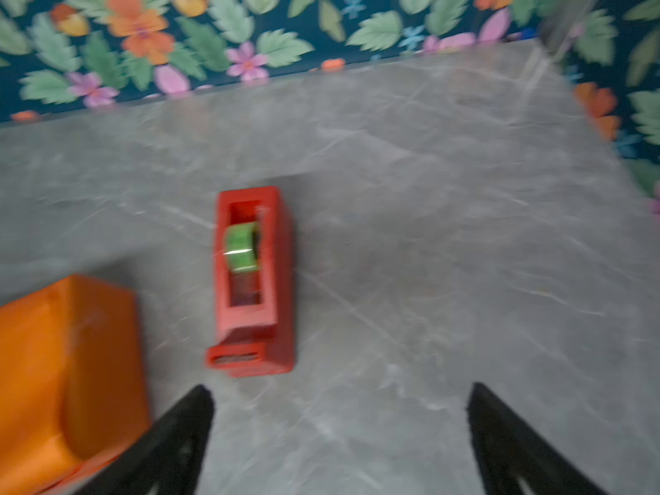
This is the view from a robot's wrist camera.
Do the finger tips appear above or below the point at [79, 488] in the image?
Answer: above
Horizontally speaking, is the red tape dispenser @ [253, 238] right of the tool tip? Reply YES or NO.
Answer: NO
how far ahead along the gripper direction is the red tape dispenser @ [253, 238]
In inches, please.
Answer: roughly 6.0 inches
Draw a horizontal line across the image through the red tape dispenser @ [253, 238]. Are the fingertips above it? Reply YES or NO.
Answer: NO
